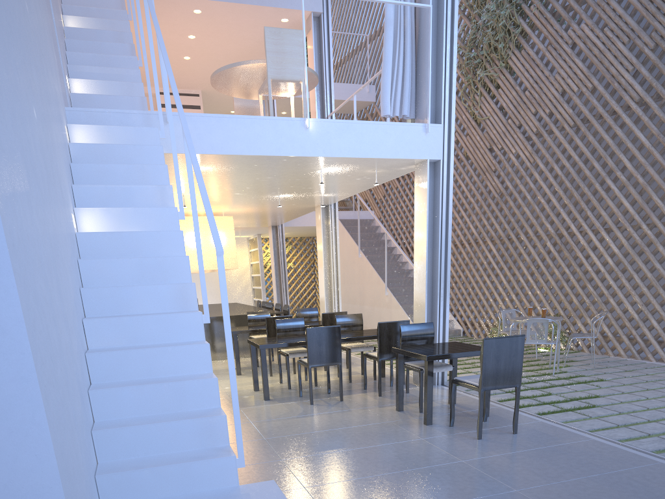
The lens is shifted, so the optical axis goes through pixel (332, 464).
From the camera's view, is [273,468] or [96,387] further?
[273,468]

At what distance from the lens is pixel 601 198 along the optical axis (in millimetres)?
3974

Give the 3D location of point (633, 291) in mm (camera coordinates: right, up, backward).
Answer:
(2152, 1236, -3820)

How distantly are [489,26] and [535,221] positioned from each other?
170 cm

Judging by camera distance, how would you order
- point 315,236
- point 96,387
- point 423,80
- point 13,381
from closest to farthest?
point 13,381 → point 96,387 → point 423,80 → point 315,236

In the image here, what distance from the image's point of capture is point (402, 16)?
2697 mm

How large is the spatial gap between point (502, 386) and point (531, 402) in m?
0.70

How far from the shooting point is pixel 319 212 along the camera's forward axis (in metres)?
4.55

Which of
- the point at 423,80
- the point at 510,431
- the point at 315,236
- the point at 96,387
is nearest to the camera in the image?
the point at 96,387

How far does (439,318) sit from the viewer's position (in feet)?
10.4

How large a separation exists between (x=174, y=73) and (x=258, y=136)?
360 centimetres

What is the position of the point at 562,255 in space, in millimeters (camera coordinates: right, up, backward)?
(2580, 2346, -6006)

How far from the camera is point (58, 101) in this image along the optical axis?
201 centimetres

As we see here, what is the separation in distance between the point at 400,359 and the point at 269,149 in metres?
1.19

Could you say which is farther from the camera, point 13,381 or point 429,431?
point 429,431

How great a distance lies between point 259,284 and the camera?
25.3ft

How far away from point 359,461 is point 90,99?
92.5 inches

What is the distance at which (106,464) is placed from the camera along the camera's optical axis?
4.78 ft

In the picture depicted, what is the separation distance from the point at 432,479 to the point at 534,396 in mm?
1359

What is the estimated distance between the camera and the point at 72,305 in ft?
4.86

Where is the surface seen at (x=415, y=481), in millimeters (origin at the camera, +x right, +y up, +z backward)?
(280, -59, -1807)

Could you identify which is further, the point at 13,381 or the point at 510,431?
the point at 510,431

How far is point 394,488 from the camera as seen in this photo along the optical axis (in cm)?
176
